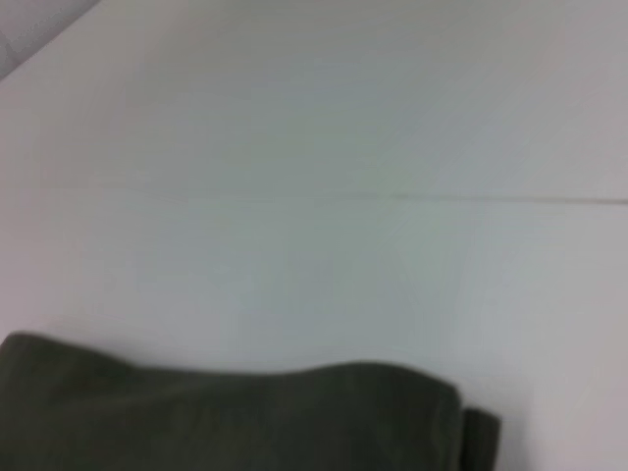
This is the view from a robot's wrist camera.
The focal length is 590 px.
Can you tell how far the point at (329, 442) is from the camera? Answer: about 9.3 inches
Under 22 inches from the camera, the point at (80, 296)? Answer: yes
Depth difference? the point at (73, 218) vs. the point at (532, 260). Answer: about 6.6 inches
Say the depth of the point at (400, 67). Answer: about 18.6 inches
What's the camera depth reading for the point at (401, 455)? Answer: about 8.9 inches
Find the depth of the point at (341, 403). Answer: about 9.7 inches
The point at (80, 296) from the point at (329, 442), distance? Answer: about 8.4 inches
